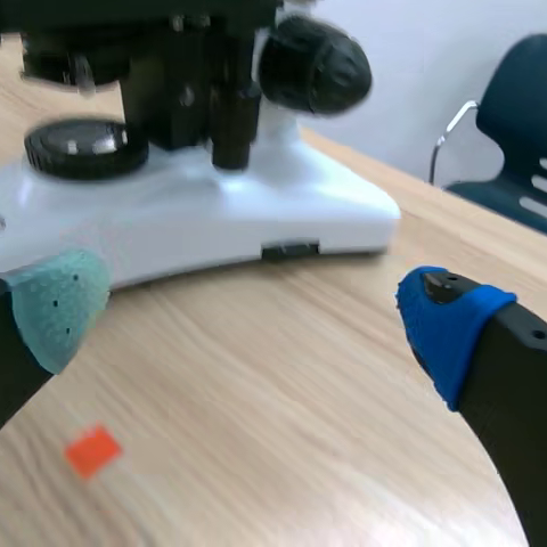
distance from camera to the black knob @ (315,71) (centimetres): 25.2
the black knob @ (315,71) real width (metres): 0.067
